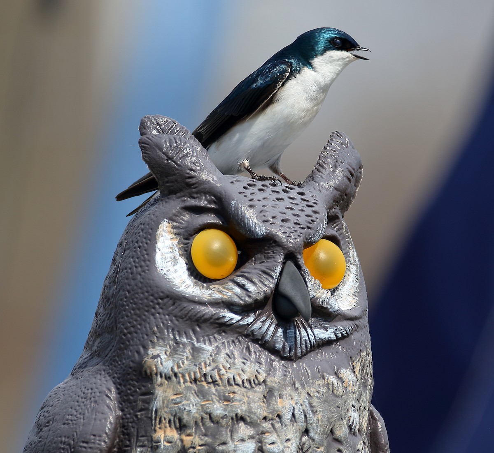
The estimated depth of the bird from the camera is 36.9 cm.
